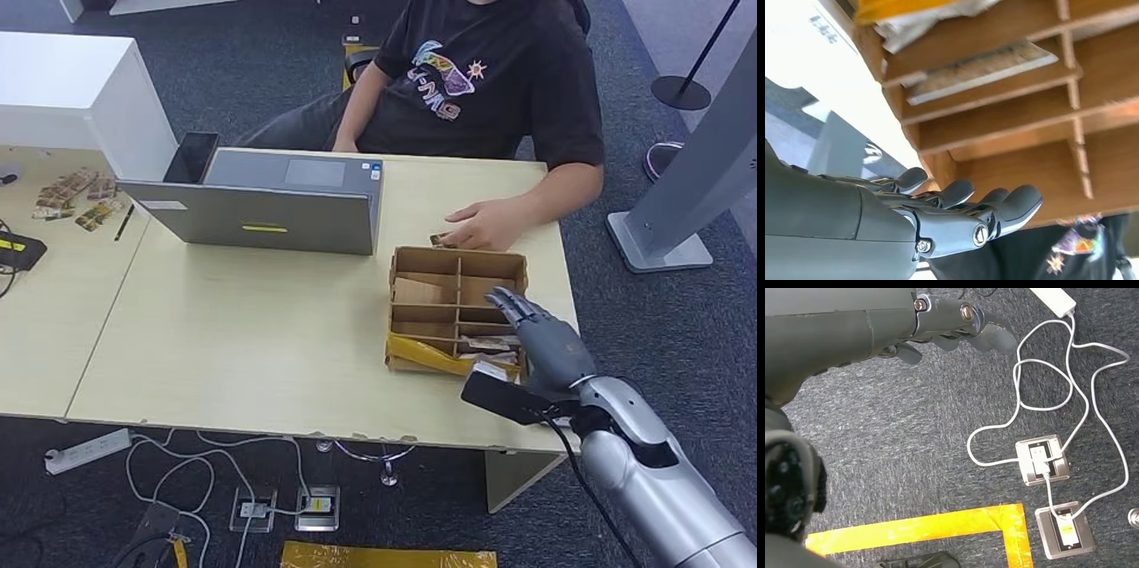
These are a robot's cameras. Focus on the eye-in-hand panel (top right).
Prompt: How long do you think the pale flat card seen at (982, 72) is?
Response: Measured along its longest side, the pale flat card seen at (982, 72) is about 3.1 in.

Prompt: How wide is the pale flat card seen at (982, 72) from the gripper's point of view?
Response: The physical width of the pale flat card seen at (982, 72) comes out to 0.6 in.

